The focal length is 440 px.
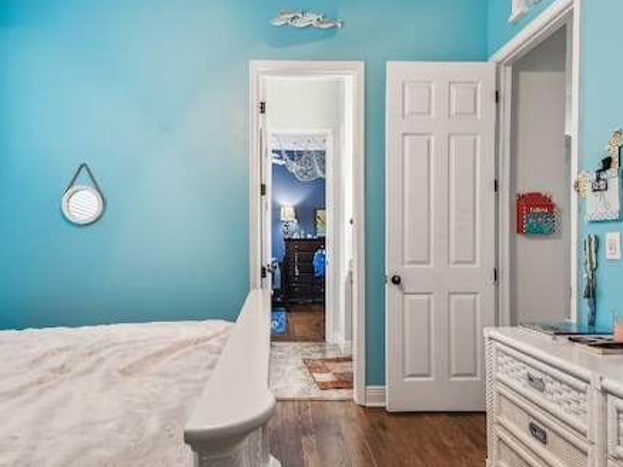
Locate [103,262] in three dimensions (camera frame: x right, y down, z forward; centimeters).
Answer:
(-136, 19, 282)

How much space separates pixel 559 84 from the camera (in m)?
2.97

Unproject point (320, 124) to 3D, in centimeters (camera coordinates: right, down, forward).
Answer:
(8, -116, 469)

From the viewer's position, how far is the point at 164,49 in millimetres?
2816

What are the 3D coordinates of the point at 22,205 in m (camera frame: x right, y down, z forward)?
(-1.87, -0.18, 2.76)

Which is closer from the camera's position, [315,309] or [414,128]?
[414,128]

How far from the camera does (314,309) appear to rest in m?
6.82

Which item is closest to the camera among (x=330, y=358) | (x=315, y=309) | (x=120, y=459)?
(x=120, y=459)

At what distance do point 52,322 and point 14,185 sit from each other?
915mm

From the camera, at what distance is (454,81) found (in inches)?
114

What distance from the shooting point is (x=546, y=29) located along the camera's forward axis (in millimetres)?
2376

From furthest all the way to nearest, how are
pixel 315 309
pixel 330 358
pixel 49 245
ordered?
1. pixel 315 309
2. pixel 330 358
3. pixel 49 245

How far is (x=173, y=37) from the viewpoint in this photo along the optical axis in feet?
9.25

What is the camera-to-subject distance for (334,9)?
292 centimetres

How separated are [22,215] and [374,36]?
2.59 m

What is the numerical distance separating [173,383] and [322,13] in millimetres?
2576

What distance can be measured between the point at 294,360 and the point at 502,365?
7.62ft

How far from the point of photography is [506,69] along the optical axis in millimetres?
2908

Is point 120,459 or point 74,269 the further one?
point 74,269

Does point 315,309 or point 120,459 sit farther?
point 315,309

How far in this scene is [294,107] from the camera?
4.71 metres

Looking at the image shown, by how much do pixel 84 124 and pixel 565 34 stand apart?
124 inches

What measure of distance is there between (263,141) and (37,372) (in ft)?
6.71
